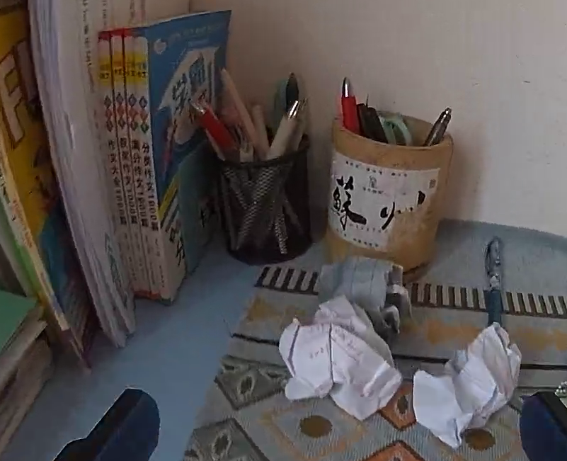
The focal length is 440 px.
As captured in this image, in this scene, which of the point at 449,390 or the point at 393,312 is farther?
the point at 393,312

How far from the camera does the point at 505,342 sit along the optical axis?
0.223m

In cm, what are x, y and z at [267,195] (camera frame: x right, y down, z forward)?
(-1.3, -2.9, 35.8)

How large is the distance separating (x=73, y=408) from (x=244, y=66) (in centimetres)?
31.4

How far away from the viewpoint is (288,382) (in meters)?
0.270

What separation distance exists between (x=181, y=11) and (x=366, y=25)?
0.164 m

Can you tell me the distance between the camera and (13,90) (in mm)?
197

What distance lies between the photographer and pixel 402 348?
29.1 cm

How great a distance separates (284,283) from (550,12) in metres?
0.334

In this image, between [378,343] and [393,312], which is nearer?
[378,343]

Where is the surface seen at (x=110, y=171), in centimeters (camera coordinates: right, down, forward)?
(-12.1, -4.2, 28.6)

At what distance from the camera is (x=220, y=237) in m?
0.425

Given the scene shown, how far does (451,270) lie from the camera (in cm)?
36.8

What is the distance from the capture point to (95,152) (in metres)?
0.251

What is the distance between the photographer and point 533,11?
0.973 feet

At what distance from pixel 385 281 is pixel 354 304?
0.029 metres

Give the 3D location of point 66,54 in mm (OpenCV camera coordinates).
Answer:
(-114, -91, 192)

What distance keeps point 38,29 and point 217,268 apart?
253 mm

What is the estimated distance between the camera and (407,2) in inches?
12.78

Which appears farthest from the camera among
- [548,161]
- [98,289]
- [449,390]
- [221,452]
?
[548,161]

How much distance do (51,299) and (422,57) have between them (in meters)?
0.340

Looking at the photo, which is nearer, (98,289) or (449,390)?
(449,390)

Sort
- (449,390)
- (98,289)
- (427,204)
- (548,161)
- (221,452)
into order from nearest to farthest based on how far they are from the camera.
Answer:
(449,390), (221,452), (98,289), (427,204), (548,161)
